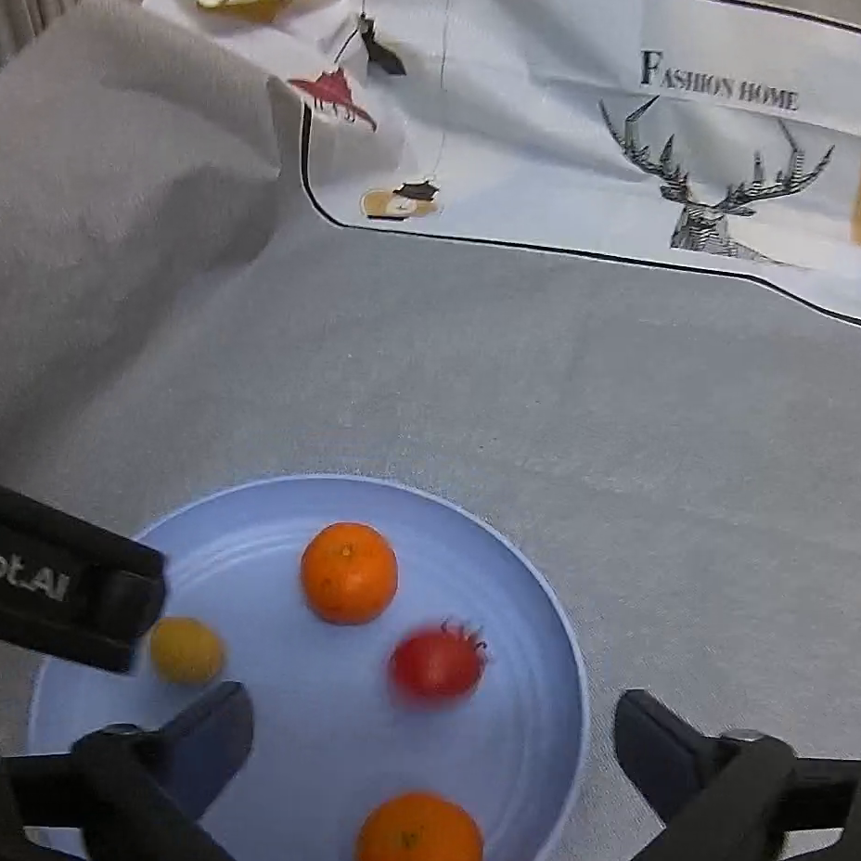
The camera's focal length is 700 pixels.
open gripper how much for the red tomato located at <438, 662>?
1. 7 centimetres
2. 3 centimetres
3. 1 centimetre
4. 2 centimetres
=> 2. 3 centimetres
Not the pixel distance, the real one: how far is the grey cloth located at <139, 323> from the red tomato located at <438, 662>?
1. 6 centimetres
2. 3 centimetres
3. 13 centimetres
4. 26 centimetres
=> 4. 26 centimetres
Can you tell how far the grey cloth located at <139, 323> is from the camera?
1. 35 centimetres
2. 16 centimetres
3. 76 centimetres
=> 1. 35 centimetres
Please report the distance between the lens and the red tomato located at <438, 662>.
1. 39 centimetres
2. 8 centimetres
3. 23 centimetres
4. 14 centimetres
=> 3. 23 centimetres
